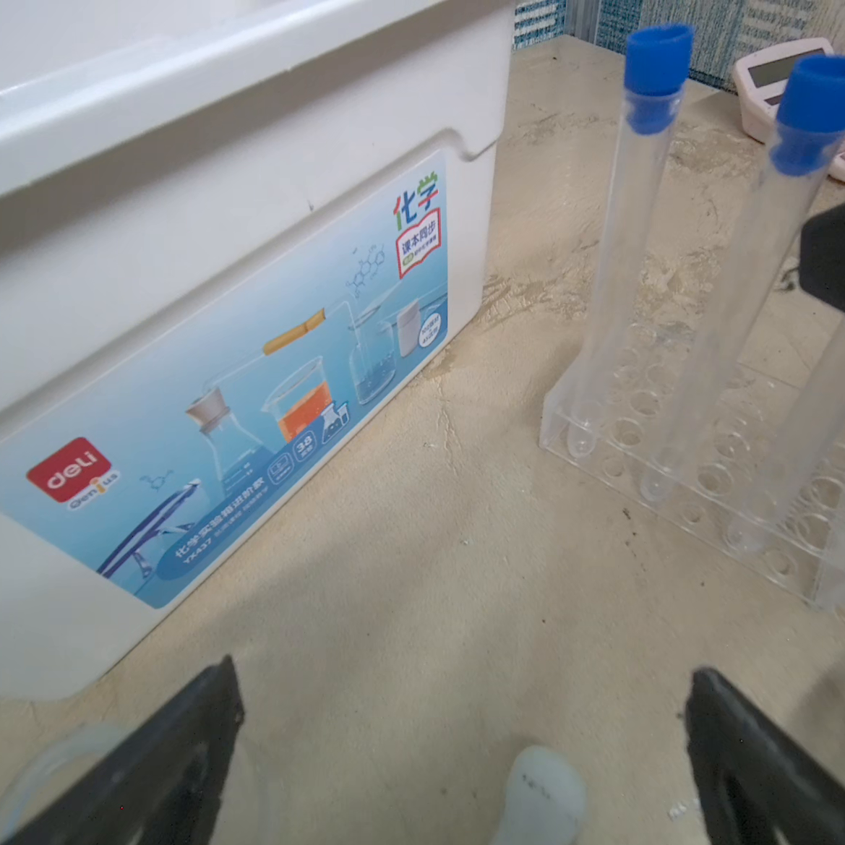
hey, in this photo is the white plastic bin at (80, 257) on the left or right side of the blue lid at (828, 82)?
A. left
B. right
A. left
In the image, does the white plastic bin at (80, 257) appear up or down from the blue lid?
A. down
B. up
A. down
